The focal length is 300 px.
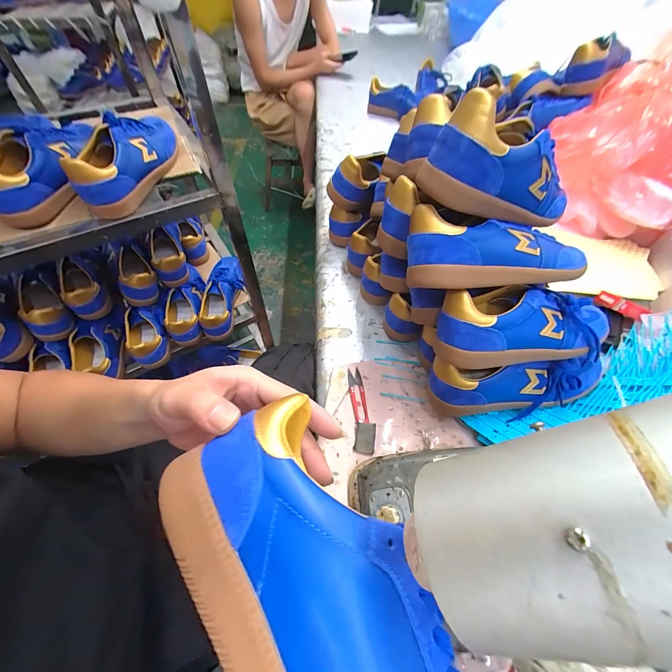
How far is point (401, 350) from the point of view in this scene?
0.54 metres

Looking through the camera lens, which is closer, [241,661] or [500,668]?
[241,661]

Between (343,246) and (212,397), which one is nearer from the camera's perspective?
(212,397)

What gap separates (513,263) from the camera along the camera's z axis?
0.34 metres

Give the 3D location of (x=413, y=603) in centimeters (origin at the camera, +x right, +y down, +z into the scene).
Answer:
(3.3, 11.5, 13.0)

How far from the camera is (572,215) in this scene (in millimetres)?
716

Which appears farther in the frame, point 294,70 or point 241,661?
point 294,70

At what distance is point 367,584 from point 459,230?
31.3 cm

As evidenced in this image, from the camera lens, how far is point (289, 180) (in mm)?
2131

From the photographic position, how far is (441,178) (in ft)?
1.00

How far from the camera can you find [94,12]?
1.33m

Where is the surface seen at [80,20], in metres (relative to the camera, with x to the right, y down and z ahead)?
(-1.174, -1.449, 1.383)

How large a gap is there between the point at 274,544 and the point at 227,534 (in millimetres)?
23

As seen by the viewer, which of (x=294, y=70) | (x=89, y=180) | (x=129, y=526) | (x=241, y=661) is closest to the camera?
(x=241, y=661)

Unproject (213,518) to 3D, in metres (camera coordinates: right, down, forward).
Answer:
(-0.058, 0.087, 0.142)

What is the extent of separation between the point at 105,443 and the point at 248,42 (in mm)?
1914

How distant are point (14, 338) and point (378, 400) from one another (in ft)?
2.56

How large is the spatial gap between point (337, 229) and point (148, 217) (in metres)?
0.36

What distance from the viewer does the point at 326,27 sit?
1.58 m

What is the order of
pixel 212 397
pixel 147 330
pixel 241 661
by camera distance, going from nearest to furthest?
pixel 241 661 < pixel 212 397 < pixel 147 330

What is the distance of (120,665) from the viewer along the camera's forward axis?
252 millimetres

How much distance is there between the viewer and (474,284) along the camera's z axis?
32.9 centimetres

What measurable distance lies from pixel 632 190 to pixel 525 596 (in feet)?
2.65
